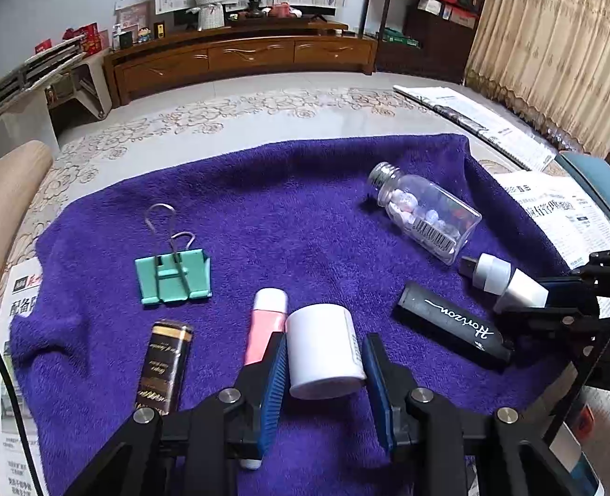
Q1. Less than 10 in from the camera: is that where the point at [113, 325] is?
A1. yes

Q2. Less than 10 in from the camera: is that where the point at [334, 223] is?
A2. yes

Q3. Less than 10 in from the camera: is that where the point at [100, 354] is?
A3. yes

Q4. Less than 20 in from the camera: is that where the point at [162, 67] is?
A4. no

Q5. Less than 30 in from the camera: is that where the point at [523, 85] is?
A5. no

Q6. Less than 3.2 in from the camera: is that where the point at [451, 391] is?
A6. no

